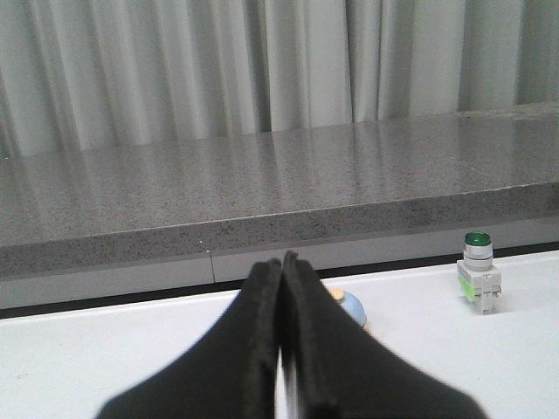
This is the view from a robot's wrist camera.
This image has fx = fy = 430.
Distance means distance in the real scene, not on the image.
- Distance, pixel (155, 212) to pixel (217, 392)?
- 0.531 m
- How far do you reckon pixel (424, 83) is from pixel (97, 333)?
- 1.001 m
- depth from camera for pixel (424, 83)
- 1.155 m
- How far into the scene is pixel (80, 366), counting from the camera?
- 0.431 m
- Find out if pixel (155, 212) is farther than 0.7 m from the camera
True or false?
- false
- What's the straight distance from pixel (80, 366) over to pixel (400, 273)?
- 0.377 m
